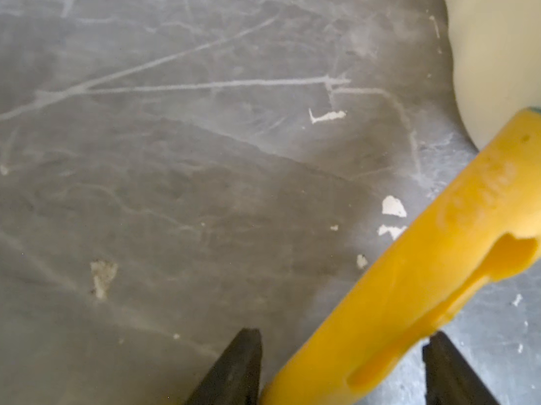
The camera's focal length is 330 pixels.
The point at (266, 353) is at a depth of 0.117 metres.
A straight line from the point at (26, 23) to the point at (210, 170) would be 0.070 metres long.
From the lens, the point at (26, 23) is about 0.115 metres away.
From the lens, the point at (59, 341) is about 0.117 metres away.
The vector from the point at (59, 341) to the point at (266, 353) has a length of 0.061 metres.
